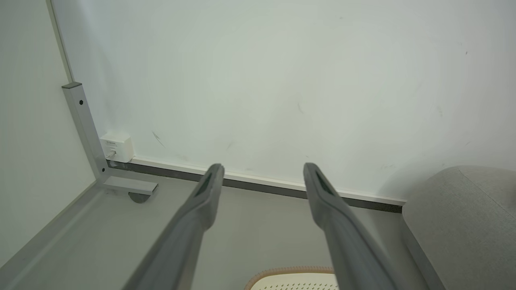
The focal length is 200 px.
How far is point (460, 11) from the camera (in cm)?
43.4
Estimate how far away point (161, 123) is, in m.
0.64
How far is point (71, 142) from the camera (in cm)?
47.8
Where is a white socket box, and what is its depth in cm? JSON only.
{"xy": [117, 148], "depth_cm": 64.6}
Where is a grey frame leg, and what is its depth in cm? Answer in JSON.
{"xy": [86, 129], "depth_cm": 49.8}
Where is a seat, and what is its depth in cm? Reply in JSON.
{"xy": [463, 225], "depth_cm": 42.8}
